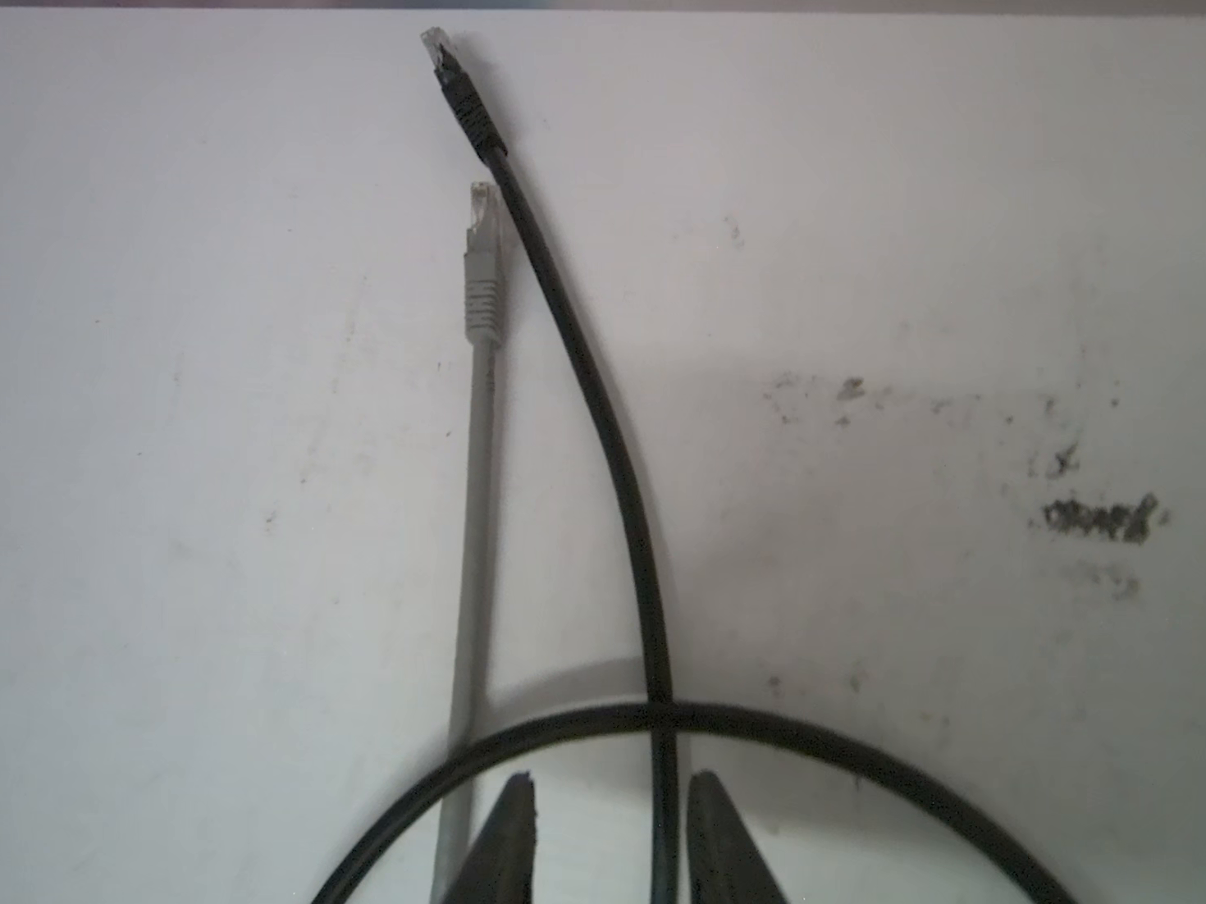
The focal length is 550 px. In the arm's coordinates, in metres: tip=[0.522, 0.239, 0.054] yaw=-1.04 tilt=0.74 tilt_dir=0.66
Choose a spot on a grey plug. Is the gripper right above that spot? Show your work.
Grey plug: pixel (481, 281)
Spot straight below the gripper: (624, 755)
Gap right in the picture ~ -0.040 m
Gap up in the picture ~ 0.116 m
Picture right, in the arm's axes = (cos(yaw), sin(yaw)) = (cos(-1.04), sin(-1.04)) = (0.506, -0.862)
Picture up, in the arm's axes = (-sin(yaw), cos(yaw)) = (0.862, 0.506)
Move = gap right * picture right + gap up * picture up = -0.040 * (0.506, -0.862) + 0.116 * (0.862, 0.506) = (0.080, 0.093) m
Target = tip + move = (0.522, 0.239) + (0.080, 0.093) = (0.602, 0.332) m
Length of the move = sqrt(0.080**2 + 0.093**2) = 0.123 m
Lined up (within 0.02 m)? 0.123 >= 0.02, so no
